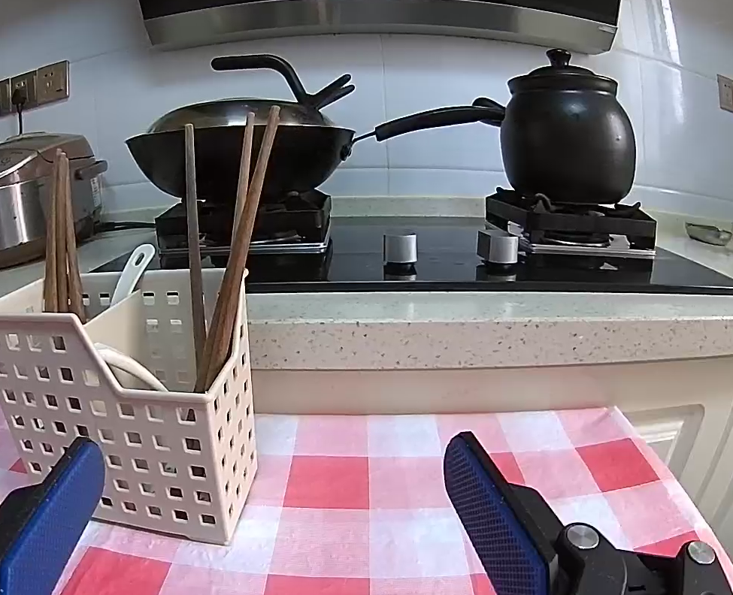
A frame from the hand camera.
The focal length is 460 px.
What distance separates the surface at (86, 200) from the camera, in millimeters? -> 701 millimeters.
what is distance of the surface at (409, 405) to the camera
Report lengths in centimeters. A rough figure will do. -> 38 centimeters.
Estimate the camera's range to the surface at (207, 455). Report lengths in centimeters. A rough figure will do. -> 21 centimeters.
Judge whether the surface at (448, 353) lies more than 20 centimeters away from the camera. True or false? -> True.
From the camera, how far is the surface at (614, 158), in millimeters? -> 542 millimeters.
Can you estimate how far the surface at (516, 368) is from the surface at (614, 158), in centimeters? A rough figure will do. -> 37 centimeters.
